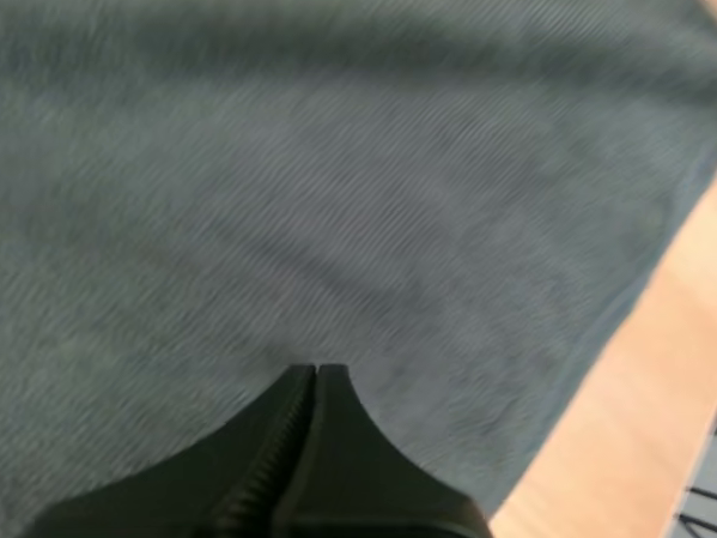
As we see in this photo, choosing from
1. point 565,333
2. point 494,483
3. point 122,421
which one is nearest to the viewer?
point 122,421

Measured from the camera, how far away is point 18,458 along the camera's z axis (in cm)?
12.0

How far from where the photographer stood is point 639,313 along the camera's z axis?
0.689ft

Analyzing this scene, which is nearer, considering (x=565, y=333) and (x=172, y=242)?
(x=172, y=242)

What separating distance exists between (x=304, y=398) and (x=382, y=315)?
0.061 m

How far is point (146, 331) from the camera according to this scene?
133 mm

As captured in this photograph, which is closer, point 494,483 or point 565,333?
point 494,483

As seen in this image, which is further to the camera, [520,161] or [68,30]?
[520,161]

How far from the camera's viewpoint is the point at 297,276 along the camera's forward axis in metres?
0.151

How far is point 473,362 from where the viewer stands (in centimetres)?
17.2

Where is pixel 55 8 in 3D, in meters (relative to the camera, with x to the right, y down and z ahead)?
(-0.087, -0.075, 0.134)

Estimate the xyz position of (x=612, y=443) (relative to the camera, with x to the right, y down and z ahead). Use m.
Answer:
(0.108, 0.074, 0.194)

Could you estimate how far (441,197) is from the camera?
0.176m

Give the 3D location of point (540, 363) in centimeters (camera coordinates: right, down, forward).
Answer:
(7.3, 3.8, 18.4)

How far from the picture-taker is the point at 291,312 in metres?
0.149

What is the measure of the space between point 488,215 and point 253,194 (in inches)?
3.60

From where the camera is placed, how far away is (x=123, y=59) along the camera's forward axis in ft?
0.459

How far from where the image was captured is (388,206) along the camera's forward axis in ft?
0.549

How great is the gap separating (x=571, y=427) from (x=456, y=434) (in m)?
0.055

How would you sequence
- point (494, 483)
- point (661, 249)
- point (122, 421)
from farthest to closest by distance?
1. point (661, 249)
2. point (494, 483)
3. point (122, 421)

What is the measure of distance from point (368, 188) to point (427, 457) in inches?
3.82

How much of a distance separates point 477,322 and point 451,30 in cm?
11.8

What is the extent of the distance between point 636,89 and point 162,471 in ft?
0.854
